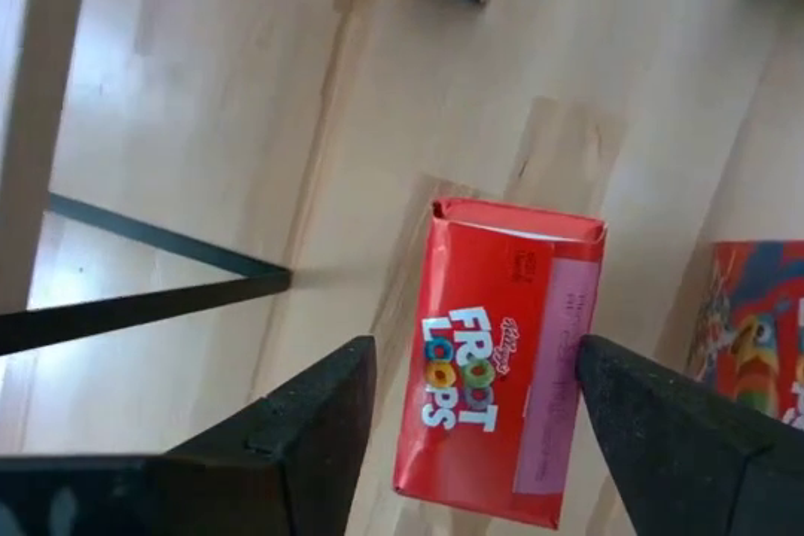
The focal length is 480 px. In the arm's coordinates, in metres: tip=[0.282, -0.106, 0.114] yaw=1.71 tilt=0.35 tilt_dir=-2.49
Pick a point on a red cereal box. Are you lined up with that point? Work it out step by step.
Red cereal box: at (487, 425)
Spot straight below the gripper: (480, 356)
Error right in the picture ≈ 0.002 m
Error up in the picture ≈ -0.015 m
Picture right, in the arm's axes = (cos(yaw), sin(yaw)) = (cos(1.71), sin(1.71)) = (-0.139, 0.990)
Picture up, in the arm's axes = (-sin(yaw), cos(yaw)) = (-0.990, -0.139)
Move = error right × picture right + error up × picture up = 0.002 × (-0.139, 0.990) + (-0.015) × (-0.990, -0.139) = (0.015, 0.004) m
Target = tip + move = (0.282, -0.106) + (0.015, 0.004) = (0.297, -0.102) m
Length of the move = √(0.015² + 0.004²) = 0.016 m
Lined up (within 0.02 m)? 0.016 < 0.02, so yes
